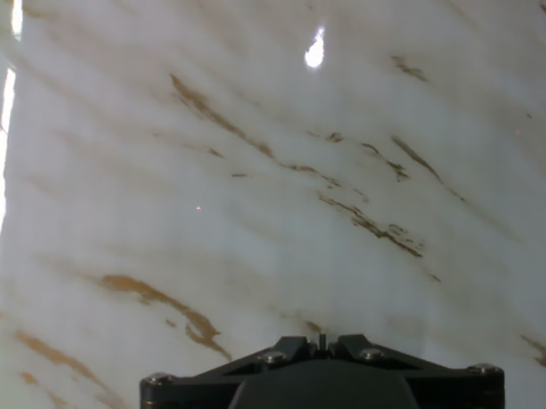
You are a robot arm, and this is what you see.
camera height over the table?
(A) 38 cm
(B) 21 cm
(A) 38 cm
